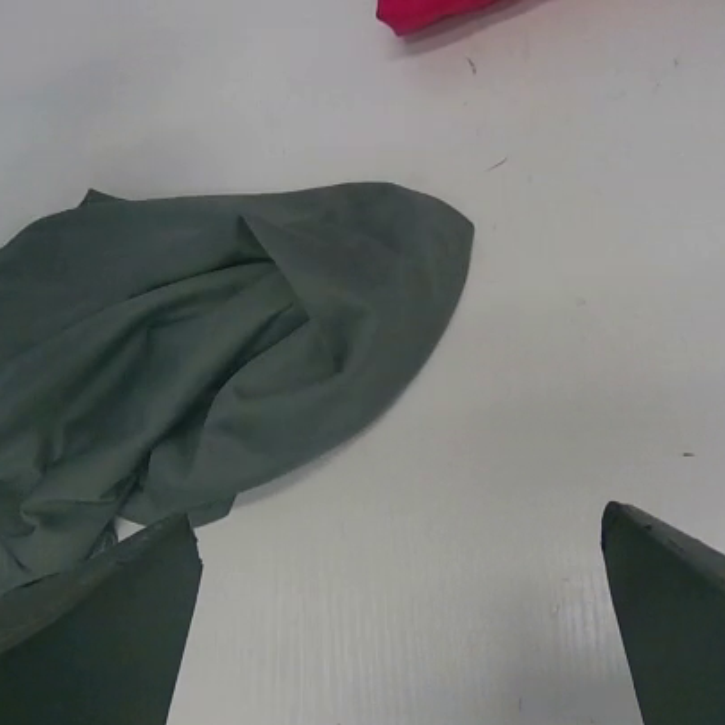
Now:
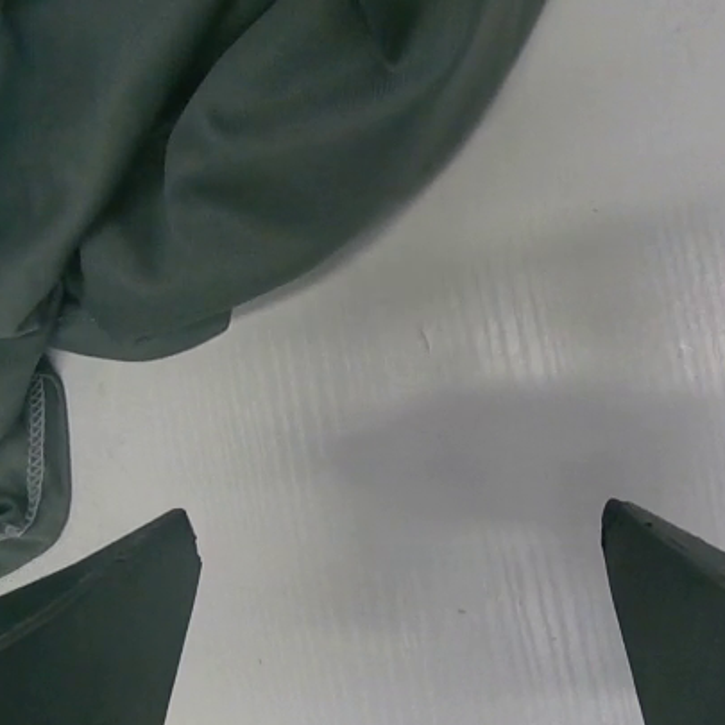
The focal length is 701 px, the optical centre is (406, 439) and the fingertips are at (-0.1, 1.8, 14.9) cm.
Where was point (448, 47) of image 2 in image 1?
[361, 368]
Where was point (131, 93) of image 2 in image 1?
[195, 376]
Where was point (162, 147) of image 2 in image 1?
[208, 403]
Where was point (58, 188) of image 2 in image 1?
[144, 418]
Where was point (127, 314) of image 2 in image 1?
[168, 495]
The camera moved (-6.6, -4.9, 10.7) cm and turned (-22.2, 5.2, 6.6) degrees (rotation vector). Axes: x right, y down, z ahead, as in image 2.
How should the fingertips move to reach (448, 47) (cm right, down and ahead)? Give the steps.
Match in image 1: (361, 368)
Lens distortion: small
Corrected for the turn = (361, 368) rotated by (22.2, -5.2, -6.6) degrees = (260, 75)
Disparity in x = 260 - 448 = -188 px
Pixels from centre = 260 - 406 = -146 px
Depth = (focal length × move right - pixels from centre × move ahead) / disparity = (701 × (-6.6) - (-146) × 10.7) / (-188) = (-4626.6 - (-1562.2)) / (-188) = -3064.4 / (-188) = 16.3 cm
Right of the camera = (x - centre x) × depth / focal length = (448 - 406) × 16.3 / 701 = 1.0 cm
Down from the camera = (y - centre y) × depth / focal length = (47 - 439) × 16.3 / 701 = -9.1 cm
Offset = (right, down, depth) - fingertips = (1.0, -9.1, 16.3) - (-0.1, 1.8, 14.9) = (1.1, -10.9, 1.4) cm
Between the fingers? no
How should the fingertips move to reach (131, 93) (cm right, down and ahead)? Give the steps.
Match in image 1: (195, 376)
Lens distortion: small
Corrected for the turn = (195, 376) rotated by (22.2, -5.2, -6.6) degrees = (70, 104)
Disparity in x = 70 - 131 = -61 px
Pixels from centre = 70 - 406 = -336 px
Depth = (focal length × move right - pixels from centre × move ahead) / disparity = (701 × (-6.6) - (-336) × 10.7) / (-61) = (-4626.6 - (-3595.2)) / (-61) = -1031.4 / (-61) = 16.9 cm
Right of the camera = (x - centre x) × depth / focal length = (131 - 406) × 16.9 / 701 = -6.6 cm
Down from the camera = (y - centre y) × depth / focal length = (93 - 439) × 16.9 / 701 = -8.3 cm
Offset = (right, down, depth) - fingertips = (-6.6, -8.3, 16.9) - (-0.1, 1.8, 14.9) = (-6.5, -10.1, 2.0) cm
Between the fingers? no
